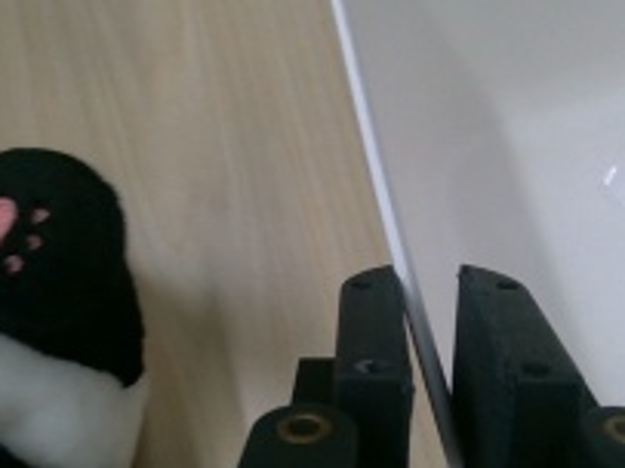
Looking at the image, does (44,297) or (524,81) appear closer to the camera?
(44,297)

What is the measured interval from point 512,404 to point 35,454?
0.156 metres

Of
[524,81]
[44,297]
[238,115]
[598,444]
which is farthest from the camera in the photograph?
[238,115]

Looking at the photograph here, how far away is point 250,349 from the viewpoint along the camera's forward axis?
252 millimetres

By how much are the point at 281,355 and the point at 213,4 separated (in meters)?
0.158

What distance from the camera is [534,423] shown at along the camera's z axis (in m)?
0.070

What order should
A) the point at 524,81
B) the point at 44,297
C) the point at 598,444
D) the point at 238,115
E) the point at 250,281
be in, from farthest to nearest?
the point at 238,115
the point at 250,281
the point at 524,81
the point at 44,297
the point at 598,444

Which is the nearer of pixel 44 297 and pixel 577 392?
pixel 577 392

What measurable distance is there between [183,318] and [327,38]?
0.131 m

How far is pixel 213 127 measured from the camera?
0.930 feet

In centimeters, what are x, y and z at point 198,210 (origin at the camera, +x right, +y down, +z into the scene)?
(-4.5, -0.9, 27.3)

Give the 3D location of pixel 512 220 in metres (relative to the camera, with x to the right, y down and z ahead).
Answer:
(0.074, -0.005, 0.243)

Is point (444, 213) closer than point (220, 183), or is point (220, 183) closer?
point (444, 213)

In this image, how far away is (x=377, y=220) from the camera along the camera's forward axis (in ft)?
0.849

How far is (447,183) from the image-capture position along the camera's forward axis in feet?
0.808

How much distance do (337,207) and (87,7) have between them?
0.498ft

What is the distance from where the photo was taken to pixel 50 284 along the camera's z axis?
0.154 meters

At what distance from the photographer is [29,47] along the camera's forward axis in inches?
12.30

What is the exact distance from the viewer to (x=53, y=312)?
157mm

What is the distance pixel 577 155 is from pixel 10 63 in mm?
246

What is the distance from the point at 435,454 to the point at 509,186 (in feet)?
0.332

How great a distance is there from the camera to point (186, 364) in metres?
0.255

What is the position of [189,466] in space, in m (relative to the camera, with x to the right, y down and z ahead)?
(-0.045, 0.085, 0.243)
